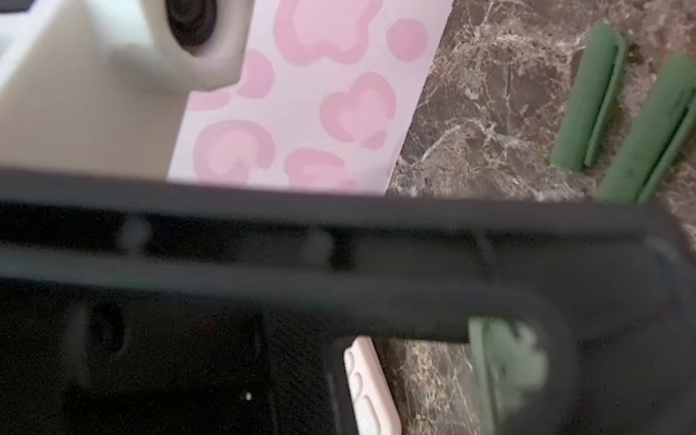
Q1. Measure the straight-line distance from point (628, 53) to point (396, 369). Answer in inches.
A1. It comes to 8.2 inches.

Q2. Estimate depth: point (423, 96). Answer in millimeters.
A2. 330 millimeters, roughly.

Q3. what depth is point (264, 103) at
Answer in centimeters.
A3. 40.1 centimeters.

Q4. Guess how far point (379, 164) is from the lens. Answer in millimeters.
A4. 447 millimeters, roughly.

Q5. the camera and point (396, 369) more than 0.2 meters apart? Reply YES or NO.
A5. YES

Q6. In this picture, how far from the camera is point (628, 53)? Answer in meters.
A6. Maybe 0.186 meters.

